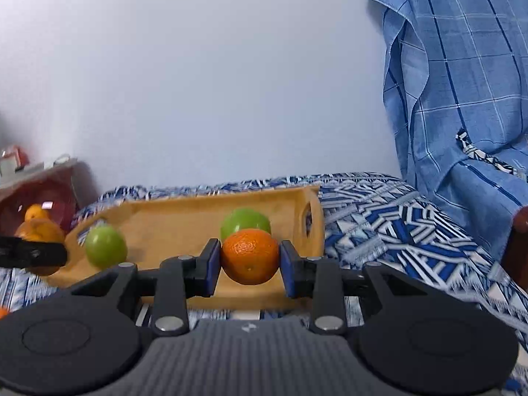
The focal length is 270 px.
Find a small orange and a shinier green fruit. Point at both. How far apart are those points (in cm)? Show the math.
Small orange: at (250, 255), depth ≈ 12.8 cm
Shinier green fruit: at (240, 219), depth ≈ 28.2 cm
Gap in the image plane ≈ 1.2 cm
Depth gap = 28.2 − 12.8 = 15.4 cm
Distance = √(gap in the image plane² + depth gap²) = √(1.2² + 15.4²) = 15.4 cm
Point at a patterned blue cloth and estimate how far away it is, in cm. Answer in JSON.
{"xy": [377, 217], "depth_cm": 37.6}
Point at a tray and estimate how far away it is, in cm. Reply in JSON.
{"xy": [158, 230], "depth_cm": 40.5}
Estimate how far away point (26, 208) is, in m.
0.465
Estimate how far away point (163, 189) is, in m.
0.726
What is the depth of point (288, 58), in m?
0.630
